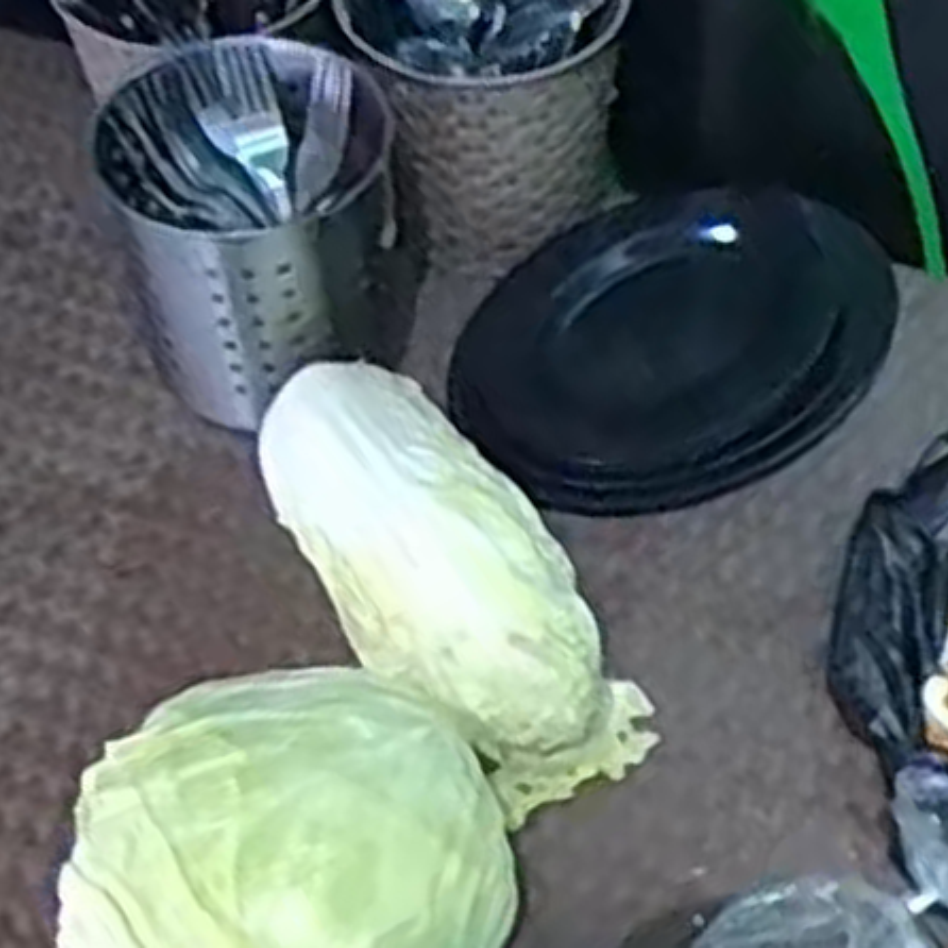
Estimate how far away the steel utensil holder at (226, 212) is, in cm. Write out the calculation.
Endpoints: (244, 38), (244, 432)
Physical size ≈ 18.2 cm
Size in the image = 432 - 38 = 394 px
Focal length ≈ 1650 px
Distance = focal length × physical size / size in the image = 1650 × 18.2 / 394 = 76.2 cm
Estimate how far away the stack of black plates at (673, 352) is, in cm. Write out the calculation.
Endpoints: (463, 431), (888, 258)
Physical size ≈ 22.5 cm
Size in the image = √((888 - 463)² + (431 - 258)²) = 459 px
Distance = focal length × physical size / size in the image = 1650 × 22.5 / 459 = 80.9 cm
